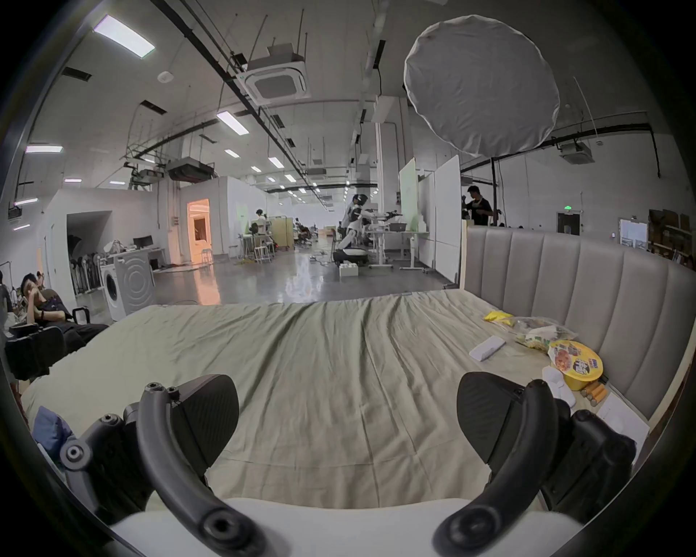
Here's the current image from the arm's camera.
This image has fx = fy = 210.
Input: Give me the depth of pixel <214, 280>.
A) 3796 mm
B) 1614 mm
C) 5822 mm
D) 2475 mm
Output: A)
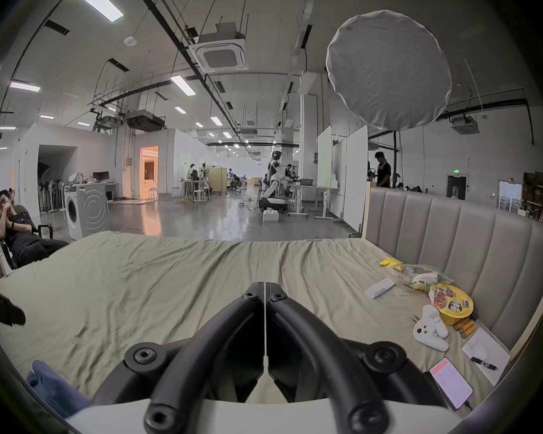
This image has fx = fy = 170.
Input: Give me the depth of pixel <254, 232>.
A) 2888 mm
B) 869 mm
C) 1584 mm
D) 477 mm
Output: A)
